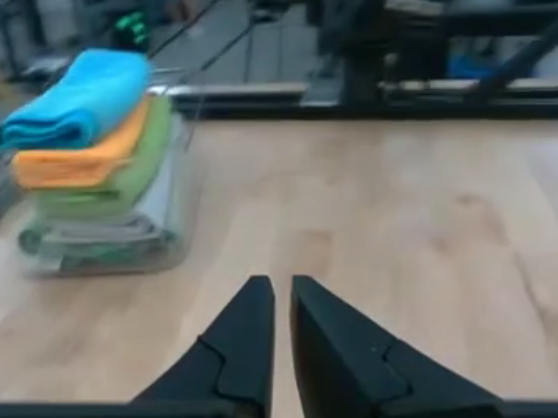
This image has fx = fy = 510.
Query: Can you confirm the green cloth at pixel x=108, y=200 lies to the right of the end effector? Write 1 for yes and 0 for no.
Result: 0
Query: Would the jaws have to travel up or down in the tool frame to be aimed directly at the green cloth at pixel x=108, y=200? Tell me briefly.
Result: Move down.
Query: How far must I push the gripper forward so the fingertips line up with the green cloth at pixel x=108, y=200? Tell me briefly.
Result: 26.3cm.
